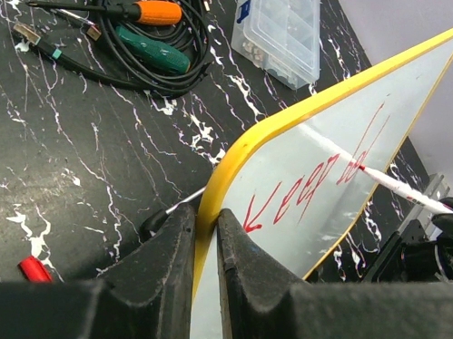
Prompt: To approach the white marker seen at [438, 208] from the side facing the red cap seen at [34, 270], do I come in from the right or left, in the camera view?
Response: Left.

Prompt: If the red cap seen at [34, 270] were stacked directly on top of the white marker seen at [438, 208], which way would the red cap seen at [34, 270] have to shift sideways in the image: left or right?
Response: Right.

